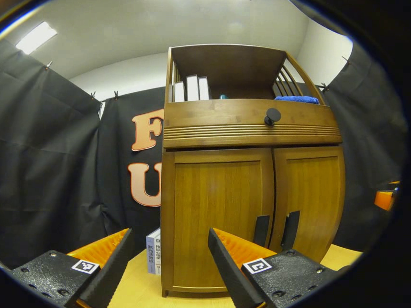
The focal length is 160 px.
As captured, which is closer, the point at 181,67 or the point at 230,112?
the point at 230,112

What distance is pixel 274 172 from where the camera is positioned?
0.37 metres

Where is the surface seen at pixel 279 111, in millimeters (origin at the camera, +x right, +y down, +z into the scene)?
(195, -122, 351)

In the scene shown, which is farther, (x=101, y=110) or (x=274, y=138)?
(x=101, y=110)

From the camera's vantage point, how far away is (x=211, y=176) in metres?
0.36

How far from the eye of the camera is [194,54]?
1.931ft

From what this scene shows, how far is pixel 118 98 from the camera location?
3.600 ft

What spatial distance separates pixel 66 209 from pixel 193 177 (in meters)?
0.81

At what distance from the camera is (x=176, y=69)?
63.9 cm

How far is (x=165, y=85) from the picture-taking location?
108.4cm

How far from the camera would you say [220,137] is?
37.1cm

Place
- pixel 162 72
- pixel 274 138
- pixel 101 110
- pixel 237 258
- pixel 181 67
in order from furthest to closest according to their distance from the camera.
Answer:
1. pixel 162 72
2. pixel 101 110
3. pixel 181 67
4. pixel 274 138
5. pixel 237 258

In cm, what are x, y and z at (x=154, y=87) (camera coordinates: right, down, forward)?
(-38.2, -61.4, 108.3)

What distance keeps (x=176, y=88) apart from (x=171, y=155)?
1.134 feet

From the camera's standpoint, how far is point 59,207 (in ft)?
1.62

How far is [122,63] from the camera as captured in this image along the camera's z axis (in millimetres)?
1803

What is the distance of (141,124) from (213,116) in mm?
770

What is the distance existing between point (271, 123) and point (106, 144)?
1.07m

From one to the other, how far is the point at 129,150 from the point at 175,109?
2.350 ft

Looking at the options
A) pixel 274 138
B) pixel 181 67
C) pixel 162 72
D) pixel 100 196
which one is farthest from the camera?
pixel 162 72

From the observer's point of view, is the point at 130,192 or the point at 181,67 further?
the point at 130,192

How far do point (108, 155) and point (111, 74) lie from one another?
1.80 meters

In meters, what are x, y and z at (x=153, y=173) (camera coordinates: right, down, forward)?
(-0.318, 0.140, 0.895)
